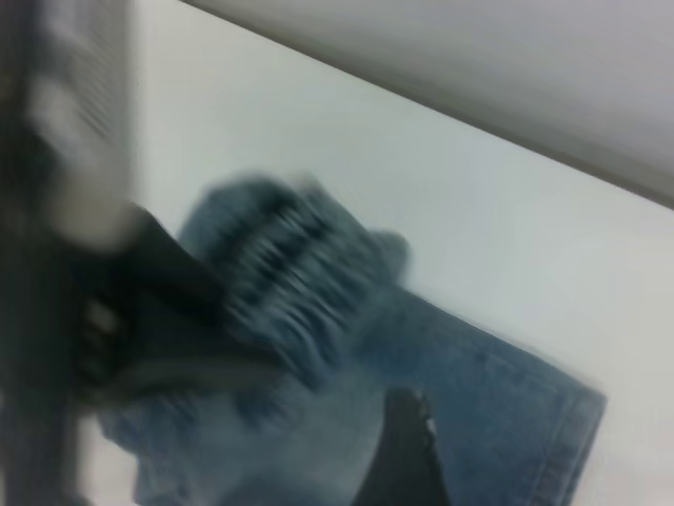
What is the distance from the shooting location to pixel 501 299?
0.477 m

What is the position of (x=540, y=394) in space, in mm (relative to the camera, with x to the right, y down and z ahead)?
(146, 95, 451)

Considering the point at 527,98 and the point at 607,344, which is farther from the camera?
the point at 527,98

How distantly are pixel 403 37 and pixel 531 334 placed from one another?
26.6 cm

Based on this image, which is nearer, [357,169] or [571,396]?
[571,396]

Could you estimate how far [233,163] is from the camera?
0.549 metres

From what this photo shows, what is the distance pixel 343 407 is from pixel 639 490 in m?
0.201

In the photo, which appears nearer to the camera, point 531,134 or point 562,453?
point 562,453

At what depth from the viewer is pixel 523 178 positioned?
1.673 feet

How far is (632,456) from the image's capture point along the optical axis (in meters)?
0.429

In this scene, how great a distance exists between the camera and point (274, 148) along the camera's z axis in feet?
1.801

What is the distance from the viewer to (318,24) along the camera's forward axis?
585mm

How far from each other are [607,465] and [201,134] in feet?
1.338

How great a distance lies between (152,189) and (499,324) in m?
0.307

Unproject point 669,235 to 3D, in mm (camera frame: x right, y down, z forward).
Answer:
(250, -17, 478)

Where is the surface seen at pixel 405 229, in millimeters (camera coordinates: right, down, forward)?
(59, -24, 507)

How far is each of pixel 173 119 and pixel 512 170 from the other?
29.6 cm

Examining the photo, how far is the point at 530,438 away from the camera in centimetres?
44.2

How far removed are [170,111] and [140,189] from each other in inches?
3.10

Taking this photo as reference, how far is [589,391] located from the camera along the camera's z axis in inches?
17.59

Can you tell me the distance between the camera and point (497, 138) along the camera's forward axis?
0.525m
